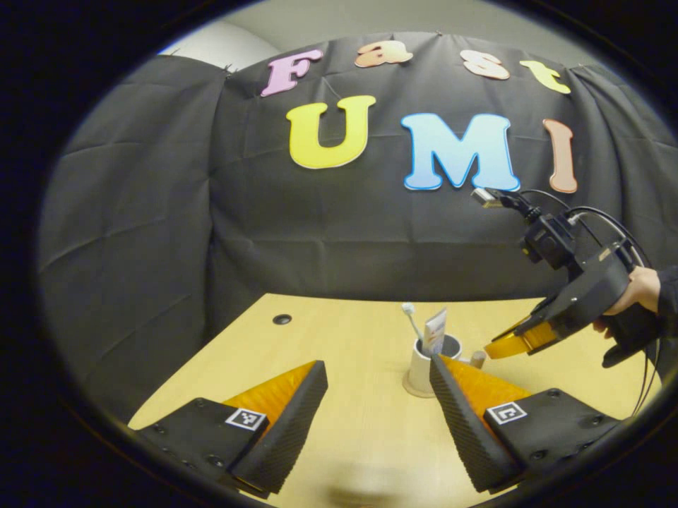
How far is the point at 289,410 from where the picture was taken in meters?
0.08

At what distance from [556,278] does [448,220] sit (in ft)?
1.97

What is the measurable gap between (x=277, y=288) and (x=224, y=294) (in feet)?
1.07

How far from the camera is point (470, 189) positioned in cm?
66.5

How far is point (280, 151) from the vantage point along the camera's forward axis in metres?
0.79

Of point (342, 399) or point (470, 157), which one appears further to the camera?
point (470, 157)

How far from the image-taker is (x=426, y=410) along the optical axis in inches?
10.84

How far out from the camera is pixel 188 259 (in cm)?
86.0

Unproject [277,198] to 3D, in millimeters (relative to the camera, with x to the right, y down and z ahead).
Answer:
(-241, -243, 835)

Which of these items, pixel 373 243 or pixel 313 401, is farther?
pixel 373 243

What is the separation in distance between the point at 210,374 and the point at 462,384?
0.55 metres

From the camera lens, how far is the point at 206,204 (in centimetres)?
92.2

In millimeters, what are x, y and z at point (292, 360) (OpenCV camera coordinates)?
(-117, 275, 465)

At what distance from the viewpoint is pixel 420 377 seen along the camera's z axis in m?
0.32

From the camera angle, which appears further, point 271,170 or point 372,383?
point 271,170

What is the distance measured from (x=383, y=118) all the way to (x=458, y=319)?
818mm

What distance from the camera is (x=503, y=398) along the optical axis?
6.4cm

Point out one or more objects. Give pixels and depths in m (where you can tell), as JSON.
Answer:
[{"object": "cloth", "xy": [133, 211]}, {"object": "coaster", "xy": [414, 391], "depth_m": 0.327}]
